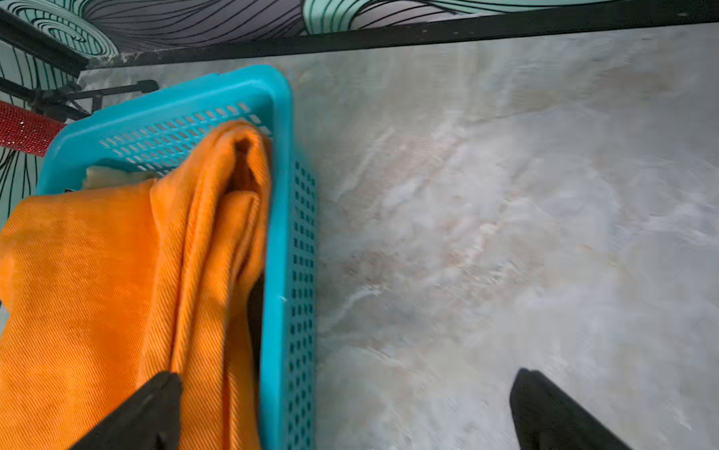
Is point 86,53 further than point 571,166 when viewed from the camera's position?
Yes

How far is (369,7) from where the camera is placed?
0.313 m

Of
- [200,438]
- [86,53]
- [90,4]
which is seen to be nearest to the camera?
[200,438]

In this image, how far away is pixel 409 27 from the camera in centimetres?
31.4

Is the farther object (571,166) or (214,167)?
(571,166)

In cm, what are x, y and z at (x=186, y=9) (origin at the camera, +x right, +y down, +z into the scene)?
(-19.5, -22.6, 35.4)

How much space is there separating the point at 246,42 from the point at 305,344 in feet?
1.048

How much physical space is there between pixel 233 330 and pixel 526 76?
262 millimetres

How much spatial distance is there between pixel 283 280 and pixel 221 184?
6.0cm

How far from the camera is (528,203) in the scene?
0.246m

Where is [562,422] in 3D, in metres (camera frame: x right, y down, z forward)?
(0.045, 0.041, 0.083)

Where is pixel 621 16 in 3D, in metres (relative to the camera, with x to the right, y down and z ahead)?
(0.189, -0.141, 0.250)

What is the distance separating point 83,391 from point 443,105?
0.322 m

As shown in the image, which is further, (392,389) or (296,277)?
(392,389)

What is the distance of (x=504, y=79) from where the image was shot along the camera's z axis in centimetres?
26.6

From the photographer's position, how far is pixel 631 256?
8.82 inches

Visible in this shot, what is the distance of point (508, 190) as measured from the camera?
0.252 meters

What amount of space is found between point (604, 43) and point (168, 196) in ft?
1.078

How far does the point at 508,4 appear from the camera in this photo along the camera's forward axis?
0.286 meters

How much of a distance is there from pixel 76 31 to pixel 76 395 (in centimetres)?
46.4

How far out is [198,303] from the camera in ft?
0.579

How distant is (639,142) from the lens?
0.756 ft

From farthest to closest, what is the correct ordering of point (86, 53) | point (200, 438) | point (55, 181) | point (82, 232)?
point (86, 53)
point (55, 181)
point (82, 232)
point (200, 438)
